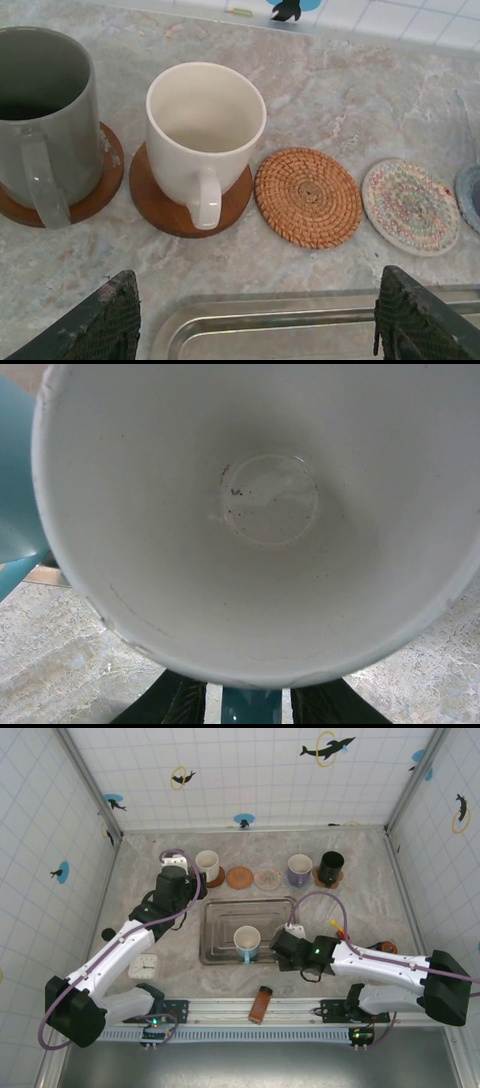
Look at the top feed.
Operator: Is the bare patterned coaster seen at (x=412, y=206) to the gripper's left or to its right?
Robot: Going by the photo, right.
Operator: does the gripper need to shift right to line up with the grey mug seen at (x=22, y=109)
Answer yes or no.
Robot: no
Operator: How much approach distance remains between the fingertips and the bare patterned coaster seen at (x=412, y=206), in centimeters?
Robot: Estimated 26.0cm.
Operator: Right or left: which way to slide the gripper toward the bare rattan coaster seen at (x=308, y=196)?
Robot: From what I can see, right.
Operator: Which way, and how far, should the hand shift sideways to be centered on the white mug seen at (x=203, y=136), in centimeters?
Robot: 4.4cm left, approximately.
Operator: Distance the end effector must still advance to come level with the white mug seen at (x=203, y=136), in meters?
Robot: Roughly 0.234m ahead of the tips.
